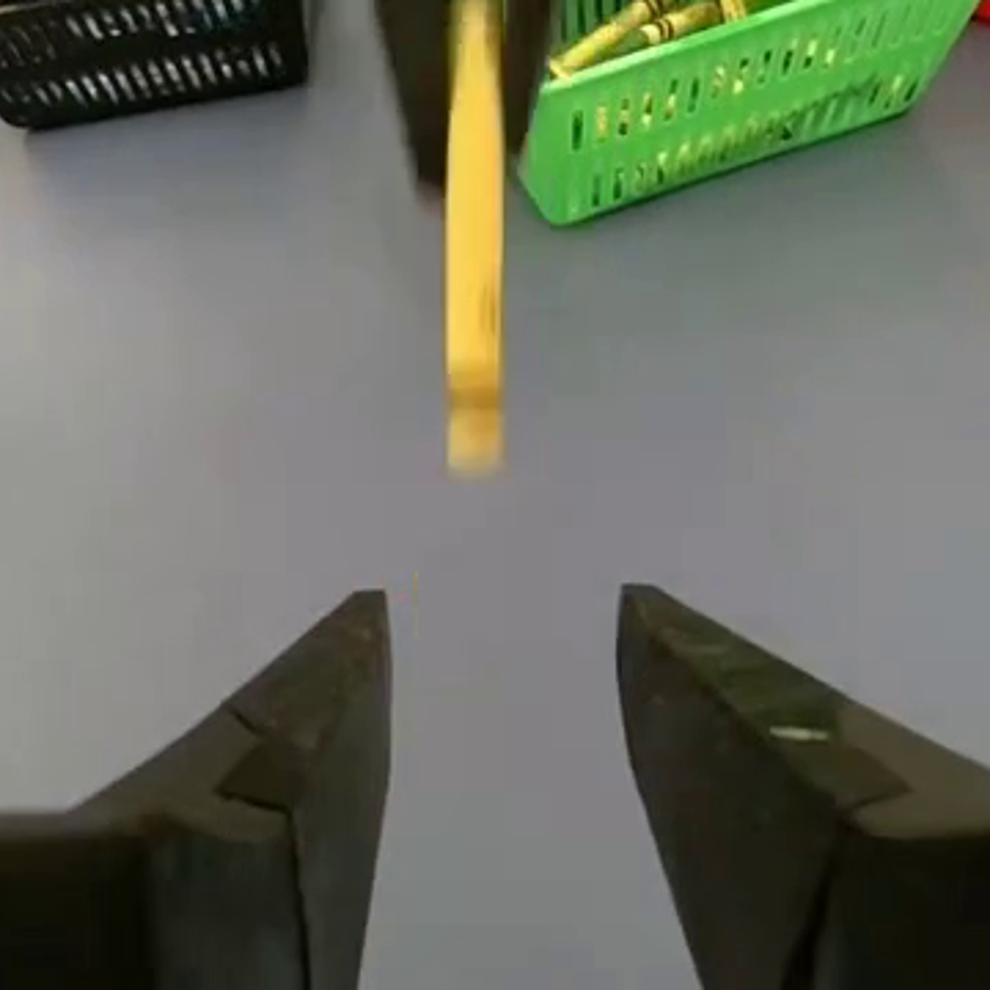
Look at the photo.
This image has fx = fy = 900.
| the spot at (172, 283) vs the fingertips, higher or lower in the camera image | Higher. |
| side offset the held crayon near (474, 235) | Left by 2 mm. |
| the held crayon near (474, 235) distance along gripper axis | 39 mm. |
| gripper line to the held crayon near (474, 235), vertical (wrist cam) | Up by 45 mm. |
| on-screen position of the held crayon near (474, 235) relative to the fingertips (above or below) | Above. |
